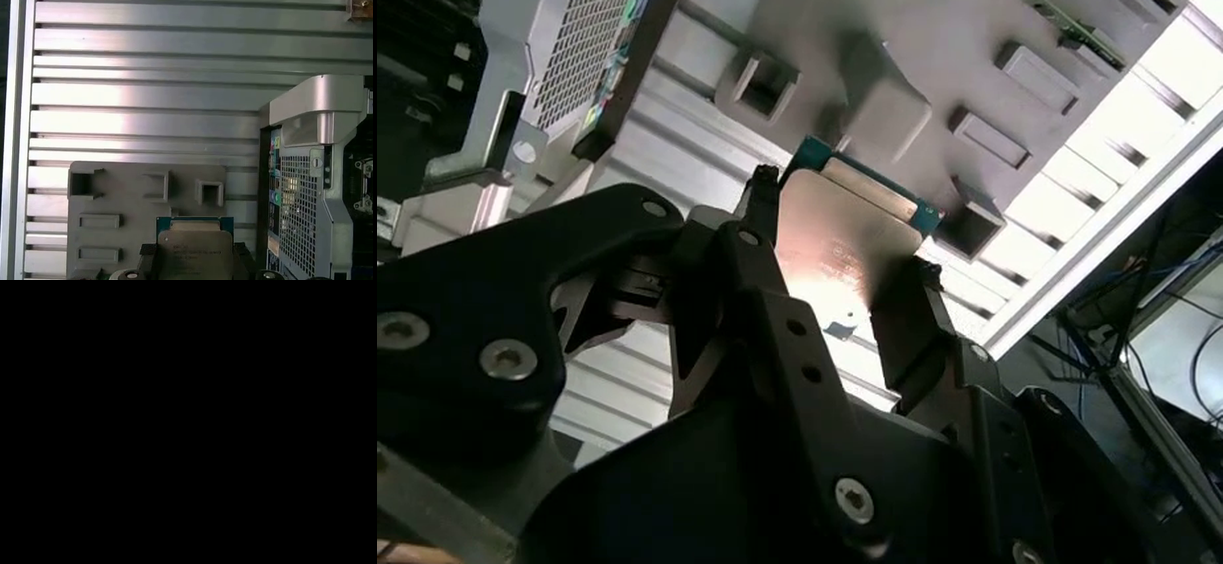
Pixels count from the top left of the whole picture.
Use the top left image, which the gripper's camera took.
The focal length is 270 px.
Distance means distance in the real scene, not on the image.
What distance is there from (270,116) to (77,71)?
0.27 meters

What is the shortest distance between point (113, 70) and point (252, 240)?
0.31 m

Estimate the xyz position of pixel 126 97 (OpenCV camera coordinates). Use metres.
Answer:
(-0.086, -0.061, 0.386)

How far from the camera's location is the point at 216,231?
0.496ft

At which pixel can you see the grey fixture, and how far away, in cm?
(119, 200), 37.0 cm

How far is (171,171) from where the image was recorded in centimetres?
37.6

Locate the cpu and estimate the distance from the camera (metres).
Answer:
(193, 263), 0.149 metres

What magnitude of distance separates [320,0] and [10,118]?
48.2 centimetres

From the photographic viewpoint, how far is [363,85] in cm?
21.8

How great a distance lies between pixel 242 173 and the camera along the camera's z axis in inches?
15.14

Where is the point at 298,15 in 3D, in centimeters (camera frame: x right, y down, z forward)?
(16.3, -18.2, 40.1)

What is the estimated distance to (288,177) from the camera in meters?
0.30

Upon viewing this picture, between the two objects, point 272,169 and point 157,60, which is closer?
point 272,169

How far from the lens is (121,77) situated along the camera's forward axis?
38.8cm

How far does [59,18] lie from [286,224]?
1.358ft

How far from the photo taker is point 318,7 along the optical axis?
403mm

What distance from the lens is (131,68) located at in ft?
1.28

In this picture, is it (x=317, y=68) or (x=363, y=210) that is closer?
(x=363, y=210)
